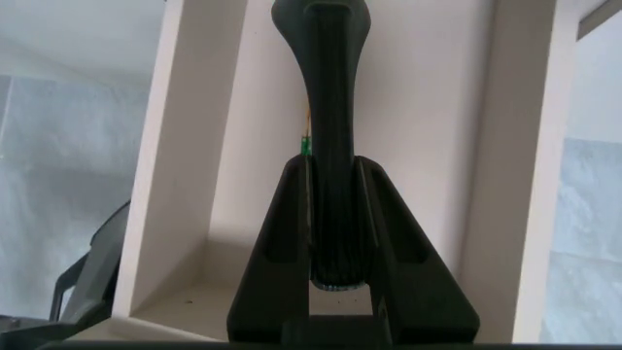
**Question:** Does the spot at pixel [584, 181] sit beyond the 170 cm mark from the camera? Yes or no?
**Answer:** No.

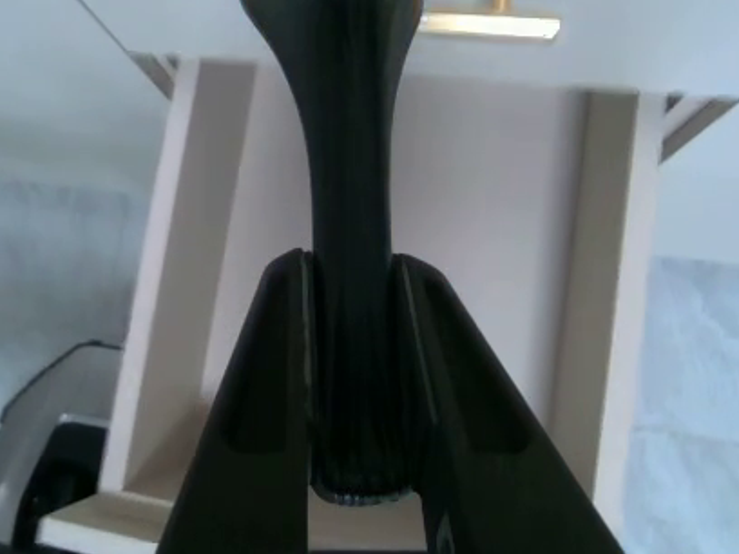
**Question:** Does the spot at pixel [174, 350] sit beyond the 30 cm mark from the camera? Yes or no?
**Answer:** Yes.

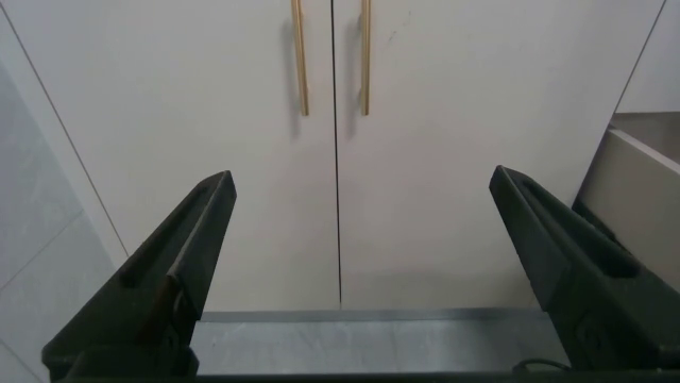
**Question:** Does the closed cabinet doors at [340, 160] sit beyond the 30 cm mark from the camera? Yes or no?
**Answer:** Yes.

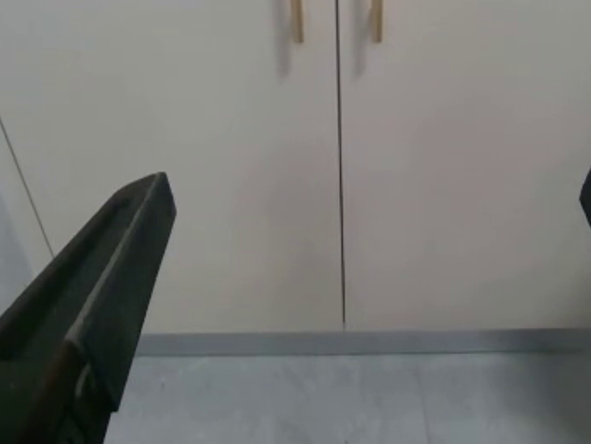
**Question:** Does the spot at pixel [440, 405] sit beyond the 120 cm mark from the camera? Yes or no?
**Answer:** No.

